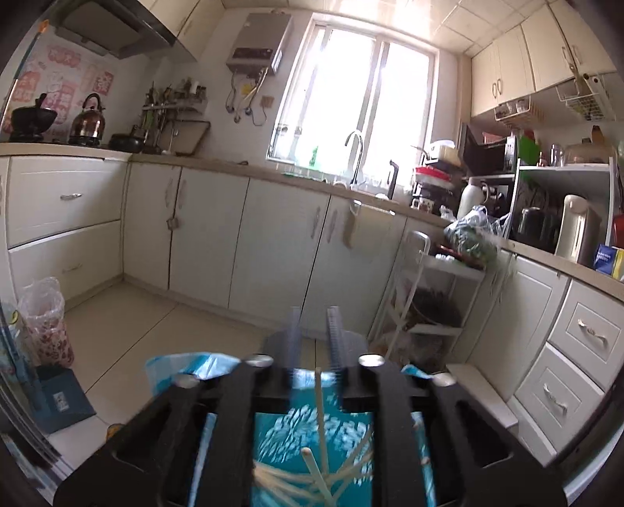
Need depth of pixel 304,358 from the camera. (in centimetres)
103.6

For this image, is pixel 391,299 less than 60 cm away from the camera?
nope

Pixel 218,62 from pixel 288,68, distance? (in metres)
0.550

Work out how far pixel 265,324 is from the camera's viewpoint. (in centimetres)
117.3

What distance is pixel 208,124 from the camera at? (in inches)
55.0

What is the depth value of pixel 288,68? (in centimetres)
133.3

